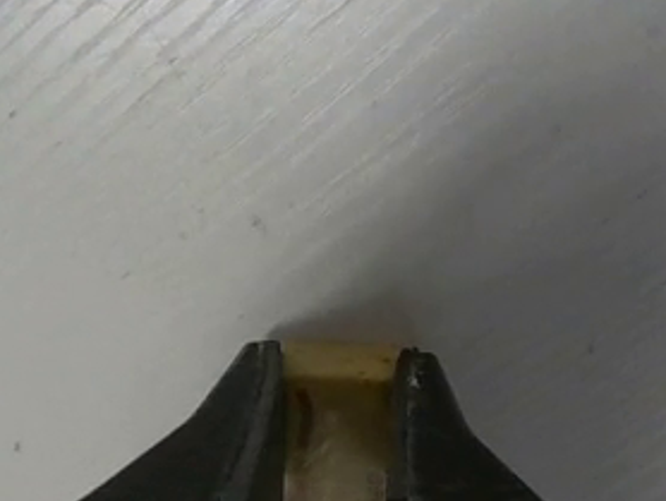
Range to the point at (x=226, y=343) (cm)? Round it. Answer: 15 cm, roughly.
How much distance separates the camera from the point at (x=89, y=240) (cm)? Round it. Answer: Looks like 15 cm.
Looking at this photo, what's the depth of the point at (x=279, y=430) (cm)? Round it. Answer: The point at (x=279, y=430) sits about 13 cm away.
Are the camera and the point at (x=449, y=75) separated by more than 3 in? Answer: Yes.
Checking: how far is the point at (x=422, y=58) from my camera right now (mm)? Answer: Depth: 137 mm.
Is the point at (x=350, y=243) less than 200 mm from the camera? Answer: Yes.
